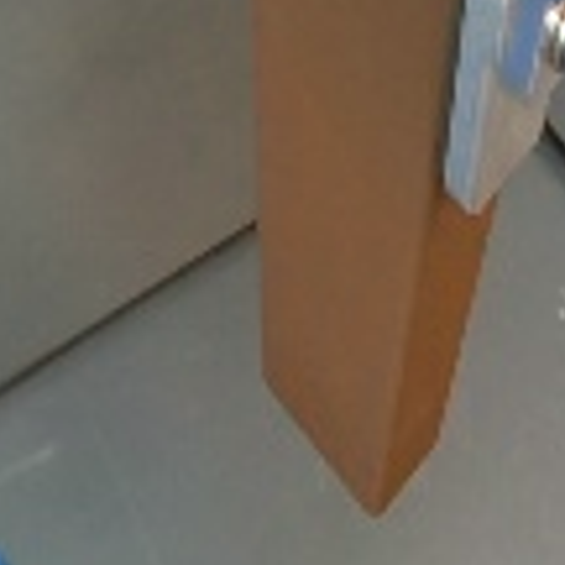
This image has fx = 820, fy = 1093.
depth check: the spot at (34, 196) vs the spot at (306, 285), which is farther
Looks like the spot at (34, 196).

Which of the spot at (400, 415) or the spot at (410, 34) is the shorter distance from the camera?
Pretty sure it's the spot at (410, 34).

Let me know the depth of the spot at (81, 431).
That's 353 millimetres.

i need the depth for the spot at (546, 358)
Its depth is about 370 millimetres.

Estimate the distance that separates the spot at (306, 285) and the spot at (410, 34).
Roughly 77 millimetres.

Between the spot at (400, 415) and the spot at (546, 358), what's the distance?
201 millimetres or so.

